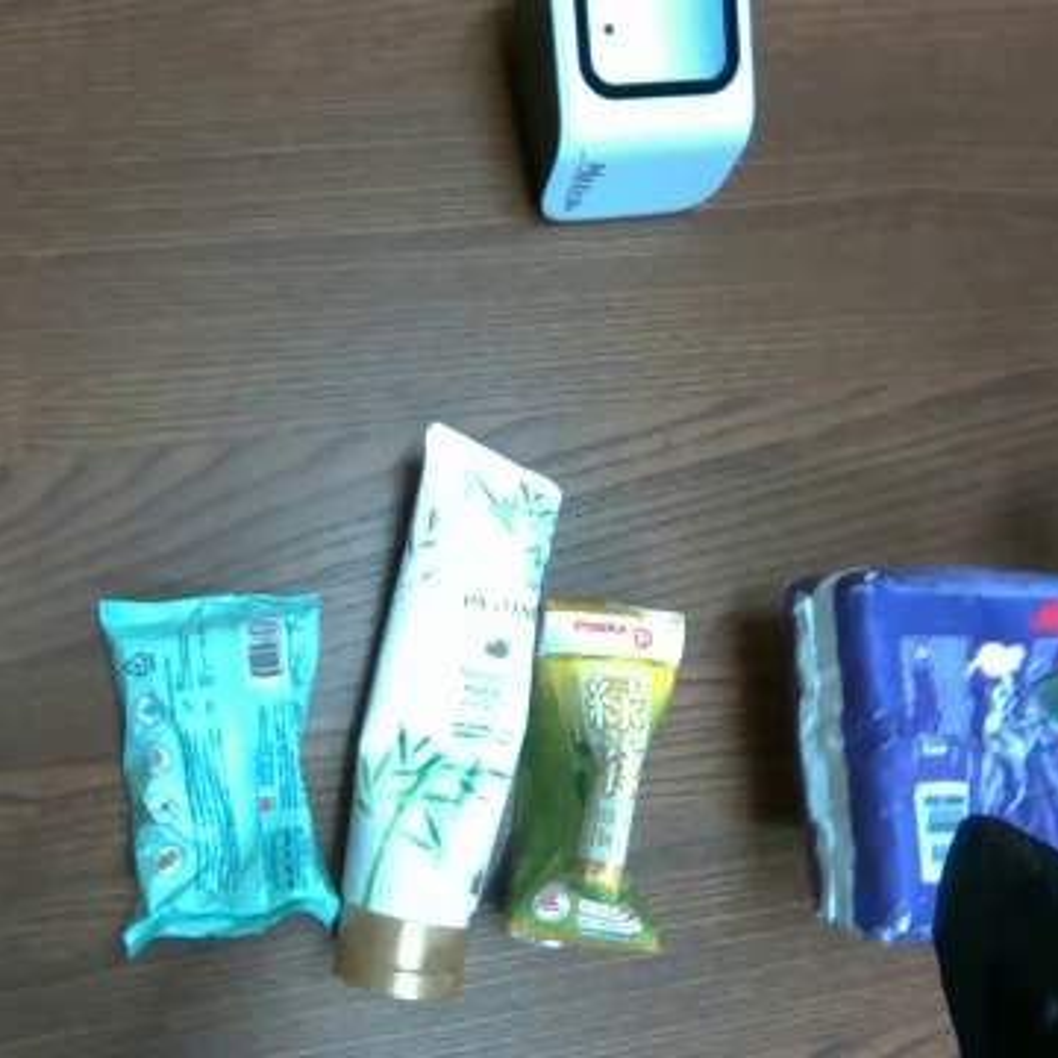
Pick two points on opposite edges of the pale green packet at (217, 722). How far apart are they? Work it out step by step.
Real span ~ 12.6 cm
Edge pixels: (208, 599), (233, 936)
Span in pixels = sqrt((233 - 208)**2 + (936 - 599)**2) = 338 px
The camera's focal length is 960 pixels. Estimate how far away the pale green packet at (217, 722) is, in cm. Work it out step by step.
Depth = focal length * real span / span in pixels = 960 * 12.6 / 338 = 35.8 cm
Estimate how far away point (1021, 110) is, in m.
0.510
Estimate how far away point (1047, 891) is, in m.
0.076
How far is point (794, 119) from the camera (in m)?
0.485
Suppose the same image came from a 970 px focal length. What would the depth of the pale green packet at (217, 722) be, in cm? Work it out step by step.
Depth = focal length * real span / span in pixels = 970 * 12.6 / 338 = 36.2 cm
